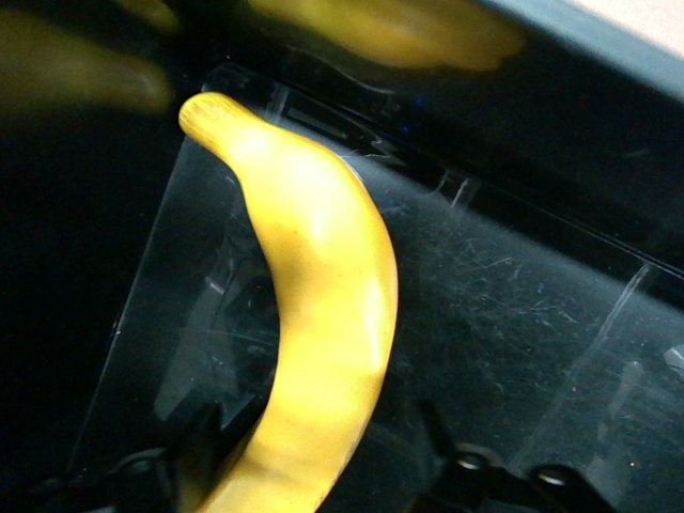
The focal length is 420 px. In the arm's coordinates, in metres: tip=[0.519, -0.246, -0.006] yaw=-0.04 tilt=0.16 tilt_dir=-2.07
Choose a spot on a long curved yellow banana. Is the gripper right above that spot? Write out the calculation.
Long curved yellow banana: pixel (319, 227)
Going straight down, the gripper lands at: (319, 417)
Gap right in the picture ≈ 0.009 m
Gap up in the picture ≈ 0.082 m
Picture right, in the arm's axes = (cos(yaw), sin(yaw)) = (cos(-0.04), sin(-0.04)) = (0.999, -0.040)
Picture up, in the arm's axes = (-sin(yaw), cos(yaw)) = (0.040, 0.999)
Move = gap right × picture right + gap up × picture up = 0.009 × (0.999, -0.040) + 0.082 × (0.040, 0.999) = (0.012, 0.082) m
New position = tip + move = (0.519, -0.246) + (0.012, 0.082) = (0.531, -0.164) m
Distance to move = √(0.012² + 0.082²) = 0.083 m
Lined up (within 0.02 m)? 0.083 ≥ 0.02, so no
